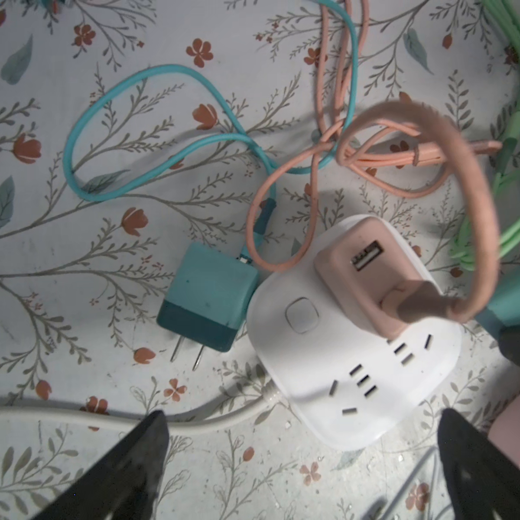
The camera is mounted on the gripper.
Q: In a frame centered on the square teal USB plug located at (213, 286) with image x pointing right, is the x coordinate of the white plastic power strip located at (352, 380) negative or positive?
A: positive
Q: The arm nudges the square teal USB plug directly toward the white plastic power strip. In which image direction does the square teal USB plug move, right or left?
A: right
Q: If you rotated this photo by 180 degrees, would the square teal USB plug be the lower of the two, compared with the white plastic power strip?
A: yes
